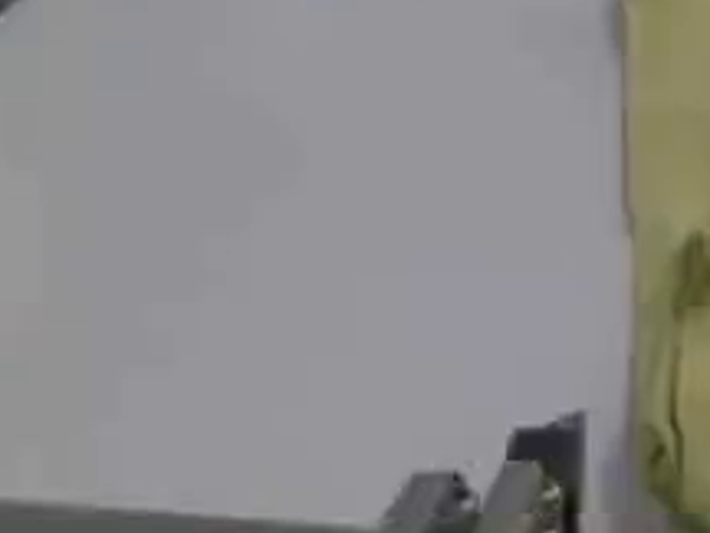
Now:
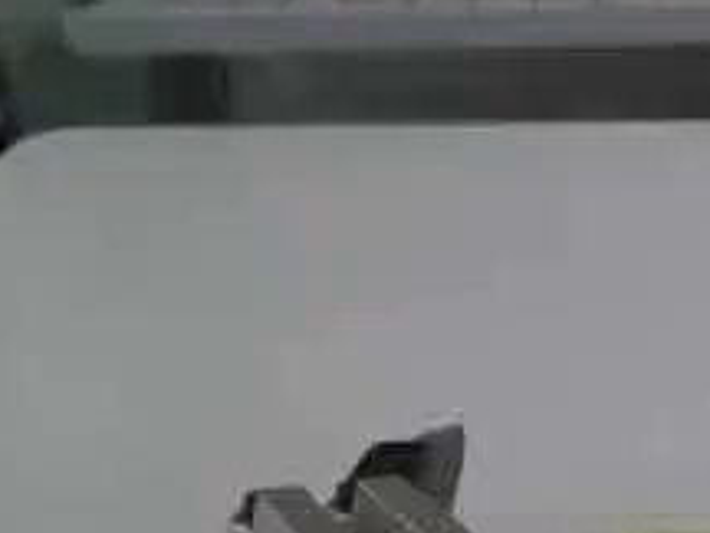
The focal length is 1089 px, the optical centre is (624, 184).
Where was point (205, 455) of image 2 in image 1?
out of view
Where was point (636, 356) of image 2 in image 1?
out of view
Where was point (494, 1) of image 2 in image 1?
out of view
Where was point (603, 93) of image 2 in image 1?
out of view
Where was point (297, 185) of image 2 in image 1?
out of view
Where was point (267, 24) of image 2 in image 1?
out of view
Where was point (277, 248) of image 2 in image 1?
out of view
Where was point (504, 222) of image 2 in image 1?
out of view
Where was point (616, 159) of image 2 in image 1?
out of view
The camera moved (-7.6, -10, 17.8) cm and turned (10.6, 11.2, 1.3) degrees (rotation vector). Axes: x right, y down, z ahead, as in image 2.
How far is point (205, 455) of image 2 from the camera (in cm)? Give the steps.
In image 1: out of view, so can't triangulate
Depth by eye ≈ 32.8 cm
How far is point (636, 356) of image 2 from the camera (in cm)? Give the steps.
In image 1: out of view, so can't triangulate
Depth by eye ≈ 37.5 cm
